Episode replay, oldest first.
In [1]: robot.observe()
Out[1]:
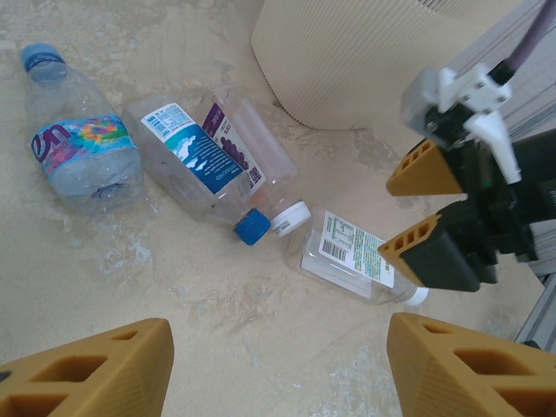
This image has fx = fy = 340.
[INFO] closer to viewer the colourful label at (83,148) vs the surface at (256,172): The colourful label at (83,148).
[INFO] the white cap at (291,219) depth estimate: 12.4 inches.
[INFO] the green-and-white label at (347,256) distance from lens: 13.3 inches.
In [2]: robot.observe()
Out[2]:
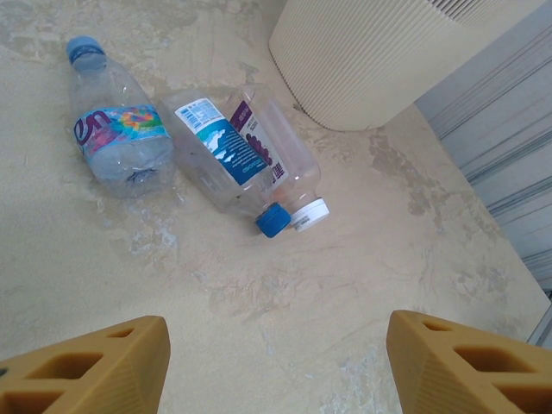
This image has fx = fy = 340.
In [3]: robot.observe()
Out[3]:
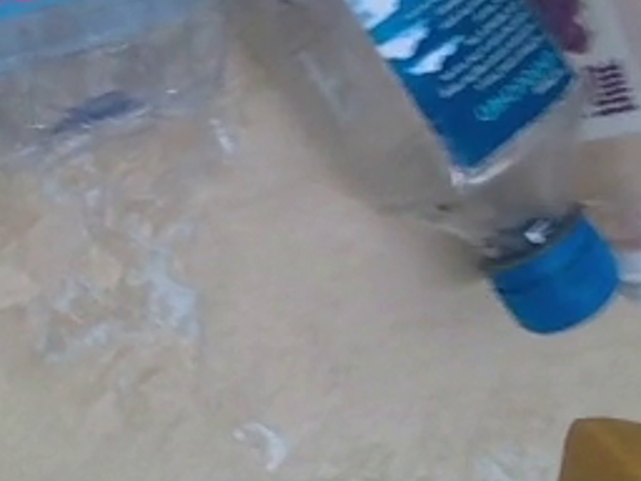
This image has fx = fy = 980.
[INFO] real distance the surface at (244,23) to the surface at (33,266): 3.2 inches.
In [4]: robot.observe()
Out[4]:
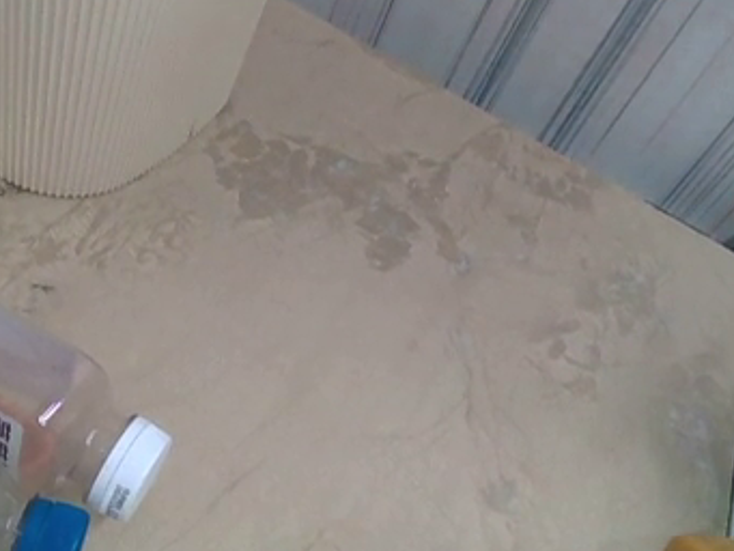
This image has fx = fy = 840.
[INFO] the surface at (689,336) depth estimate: 22.7 inches.
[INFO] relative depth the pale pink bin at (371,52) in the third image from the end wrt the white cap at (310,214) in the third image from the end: 1.9 inches.
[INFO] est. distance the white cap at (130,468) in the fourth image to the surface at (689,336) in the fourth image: 15.8 inches.
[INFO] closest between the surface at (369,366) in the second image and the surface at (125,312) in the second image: The surface at (125,312) in the second image.
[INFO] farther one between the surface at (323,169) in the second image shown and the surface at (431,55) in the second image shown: The surface at (323,169) in the second image shown.
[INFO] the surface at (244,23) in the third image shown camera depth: 9.8 inches.
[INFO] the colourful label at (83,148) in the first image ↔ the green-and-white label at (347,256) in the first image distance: 9.8 inches.
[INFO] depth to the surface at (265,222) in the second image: 12.4 inches.
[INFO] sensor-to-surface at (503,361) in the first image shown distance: 2.7 inches.
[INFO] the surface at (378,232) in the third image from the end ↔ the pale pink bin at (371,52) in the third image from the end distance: 8.6 inches.
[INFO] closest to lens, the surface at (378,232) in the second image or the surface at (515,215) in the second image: The surface at (378,232) in the second image.
